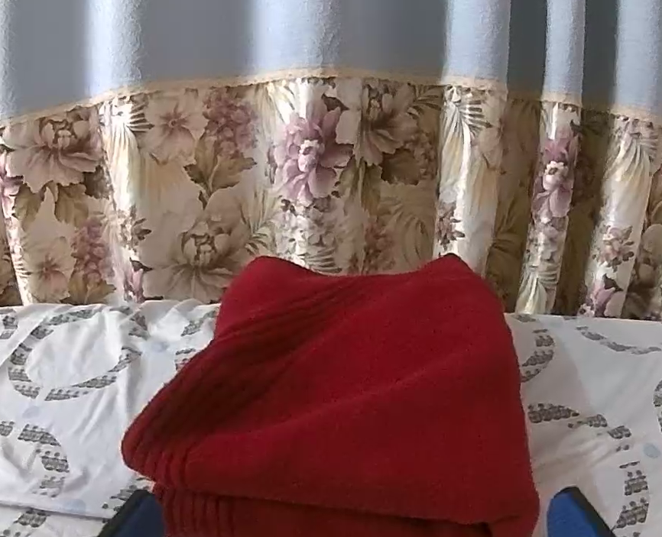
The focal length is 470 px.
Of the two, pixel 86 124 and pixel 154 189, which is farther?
pixel 86 124

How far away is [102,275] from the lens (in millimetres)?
734

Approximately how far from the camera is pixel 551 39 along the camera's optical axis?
18.72 inches

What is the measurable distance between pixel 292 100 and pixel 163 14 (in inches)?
8.20

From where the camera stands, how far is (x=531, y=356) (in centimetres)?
40.5

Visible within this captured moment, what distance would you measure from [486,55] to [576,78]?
11.3 cm

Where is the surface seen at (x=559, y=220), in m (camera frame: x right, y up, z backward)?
(0.281, 0.069, -0.536)

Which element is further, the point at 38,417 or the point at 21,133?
the point at 21,133

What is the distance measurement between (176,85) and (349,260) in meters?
0.323

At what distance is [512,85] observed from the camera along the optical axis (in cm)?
50.9

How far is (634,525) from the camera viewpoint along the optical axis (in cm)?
21.6

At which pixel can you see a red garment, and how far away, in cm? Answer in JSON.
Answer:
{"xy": [352, 416], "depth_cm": 21.6}

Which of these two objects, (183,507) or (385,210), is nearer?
(183,507)

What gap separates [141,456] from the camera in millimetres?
203

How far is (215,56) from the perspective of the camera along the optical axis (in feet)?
1.836

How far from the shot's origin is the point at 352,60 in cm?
51.3

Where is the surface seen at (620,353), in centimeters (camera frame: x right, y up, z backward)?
(29.0, -7.5, -40.3)

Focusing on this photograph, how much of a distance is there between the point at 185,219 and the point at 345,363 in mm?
432
